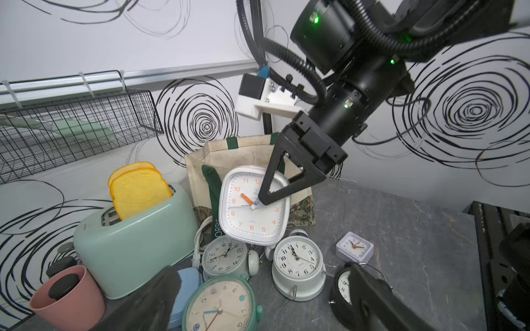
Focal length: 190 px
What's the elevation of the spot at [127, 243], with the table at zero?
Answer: It's 5.1 inches up.
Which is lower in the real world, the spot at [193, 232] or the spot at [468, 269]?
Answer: It's the spot at [468, 269].
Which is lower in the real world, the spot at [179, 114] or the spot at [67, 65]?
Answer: It's the spot at [179, 114].
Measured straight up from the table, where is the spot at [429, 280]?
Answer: It's 0.0 inches up.
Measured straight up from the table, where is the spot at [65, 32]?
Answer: It's 20.1 inches up.
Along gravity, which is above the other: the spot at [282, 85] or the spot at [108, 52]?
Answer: The spot at [108, 52] is higher.
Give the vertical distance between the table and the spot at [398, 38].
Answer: It's 15.6 inches up.
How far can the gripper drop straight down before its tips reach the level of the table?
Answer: The tips are 11.9 inches up.
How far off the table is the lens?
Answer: It's 15.3 inches up.
